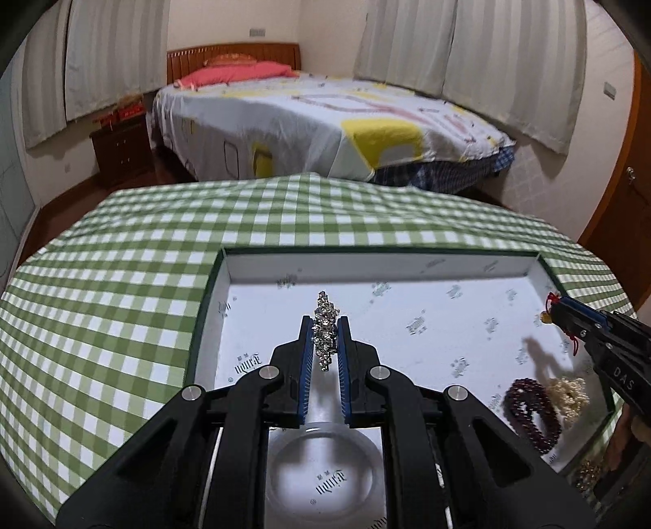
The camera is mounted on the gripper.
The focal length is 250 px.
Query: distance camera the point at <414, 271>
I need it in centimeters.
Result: 20.6 centimeters
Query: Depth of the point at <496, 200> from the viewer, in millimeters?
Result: 1362 millimeters
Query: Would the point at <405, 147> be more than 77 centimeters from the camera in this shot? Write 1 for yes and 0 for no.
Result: 0
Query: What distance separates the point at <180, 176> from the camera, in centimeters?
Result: 137.5 centimeters
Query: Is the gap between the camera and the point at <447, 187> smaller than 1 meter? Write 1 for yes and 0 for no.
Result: 1
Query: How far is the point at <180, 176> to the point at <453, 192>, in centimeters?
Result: 155.6 centimeters
